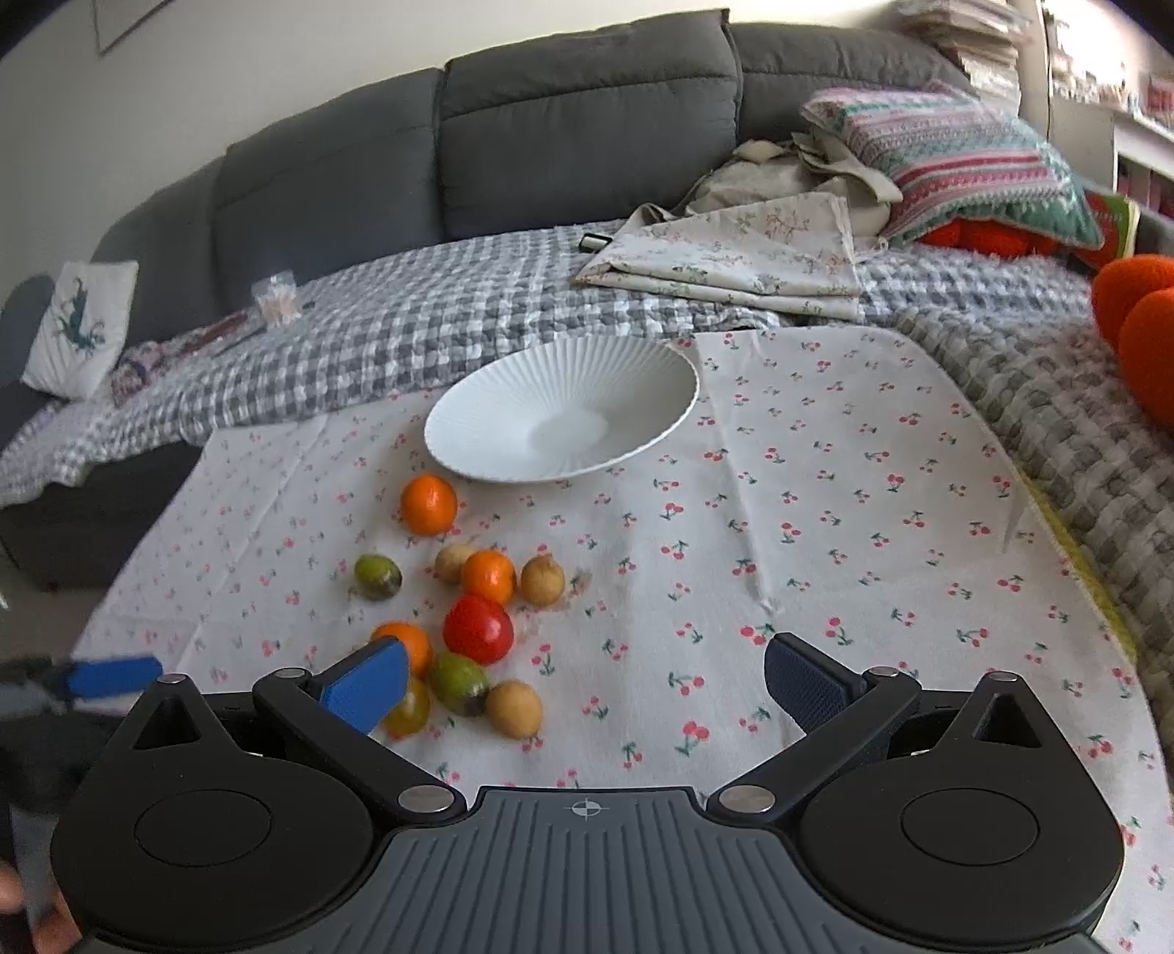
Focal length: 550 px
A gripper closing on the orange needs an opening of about 0.041 m.
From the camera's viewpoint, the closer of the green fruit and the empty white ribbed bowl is the green fruit.
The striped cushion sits 0.467 m from the camera.
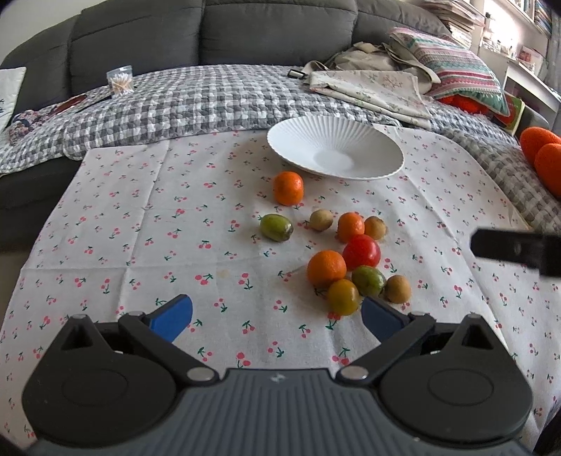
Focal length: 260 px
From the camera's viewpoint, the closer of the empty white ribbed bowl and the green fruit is the green fruit.
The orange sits 0.306 m from the camera.
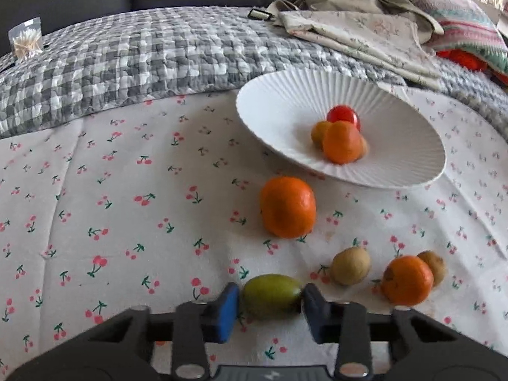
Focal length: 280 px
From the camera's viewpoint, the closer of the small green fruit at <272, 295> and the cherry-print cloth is the small green fruit.
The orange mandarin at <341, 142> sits 0.217 m from the camera.
